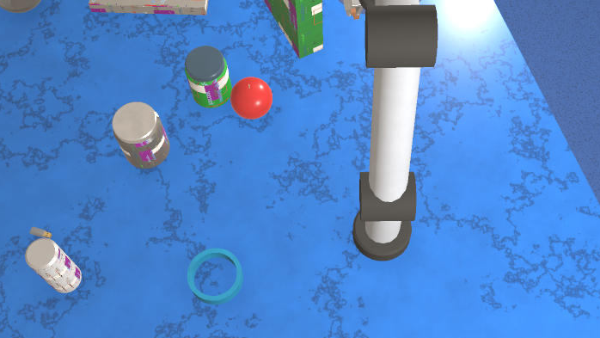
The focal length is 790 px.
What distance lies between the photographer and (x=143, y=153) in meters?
1.387

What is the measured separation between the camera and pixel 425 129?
1.459m

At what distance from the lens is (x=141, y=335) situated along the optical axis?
4.308 feet

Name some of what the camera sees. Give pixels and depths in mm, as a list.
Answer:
- can (53,265): 1240 mm
- jar (208,76): 1402 mm

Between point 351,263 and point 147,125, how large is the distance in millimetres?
422

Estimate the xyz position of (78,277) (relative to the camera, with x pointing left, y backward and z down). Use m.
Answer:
(0.376, -1.341, 0.184)

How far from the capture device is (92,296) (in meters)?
1.346

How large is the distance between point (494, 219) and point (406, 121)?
40.8cm

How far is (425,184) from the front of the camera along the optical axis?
4.631ft

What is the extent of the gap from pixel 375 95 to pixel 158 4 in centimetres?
69.8

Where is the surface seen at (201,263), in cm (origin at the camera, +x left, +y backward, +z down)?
(17.0, -136.3, 16.3)

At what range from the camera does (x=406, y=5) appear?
0.955 m

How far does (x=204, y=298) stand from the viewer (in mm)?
1312

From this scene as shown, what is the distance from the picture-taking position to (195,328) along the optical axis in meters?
1.315

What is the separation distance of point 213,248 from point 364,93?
0.416 meters
